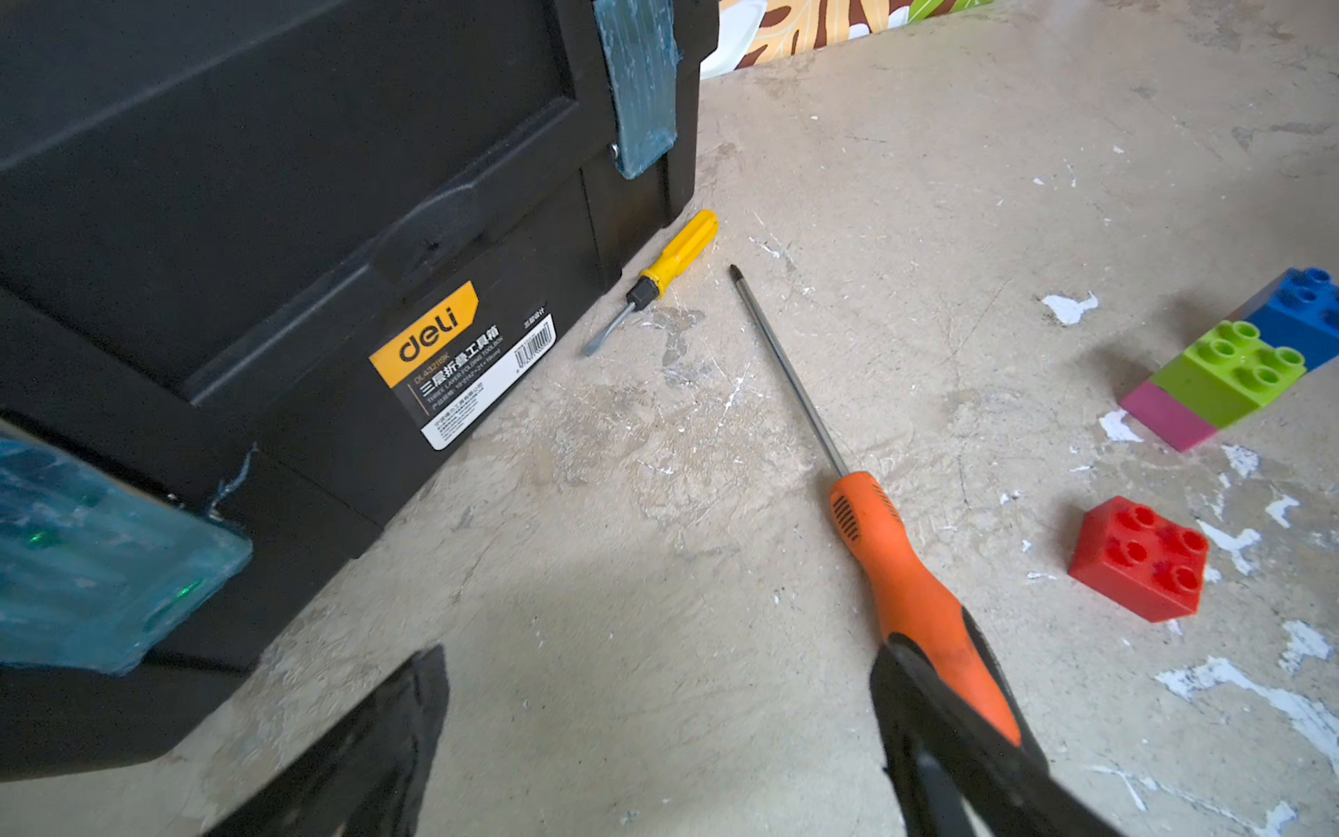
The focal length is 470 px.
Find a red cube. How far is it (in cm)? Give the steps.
Location: (1141, 556)
Opposite edges: (1121, 604), (1163, 518)
Apparent size = √((1163 − 1121)² + (604 − 518)²) = 96 px
Real size ≈ 3.6 cm
Distance = focal length × real size / apparent size = 470 × 3.6 / 96 = 17.6 cm
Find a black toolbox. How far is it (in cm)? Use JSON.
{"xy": [323, 210], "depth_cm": 14.0}
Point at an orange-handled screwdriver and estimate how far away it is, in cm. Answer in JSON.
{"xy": [923, 612], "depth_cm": 16.6}
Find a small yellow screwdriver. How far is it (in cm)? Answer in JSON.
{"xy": [694, 236], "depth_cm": 29.6}
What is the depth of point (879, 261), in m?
0.29
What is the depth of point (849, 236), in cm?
30.7
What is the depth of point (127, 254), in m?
0.11
